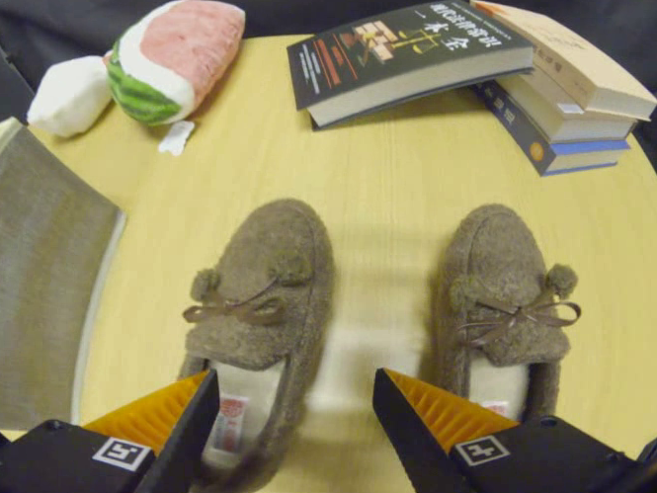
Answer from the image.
Tell me if the round wooden table at pixel (374, 172) is beyond 60 cm from the camera. Return JSON.
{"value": false}
Say the depth of the watermelon-slice plush at pixel (177, 58). I need it in centimetres. Return JSON.
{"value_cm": 26.8}
What's the camera depth reading for the spot at pixel (526, 106)? I need it in centimetres. Return JSON.
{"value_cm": 26.5}
Work out how far the spot at pixel (436, 41) is from the camera's viewpoint. I need it in centimetres. Return JSON.
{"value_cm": 25.5}
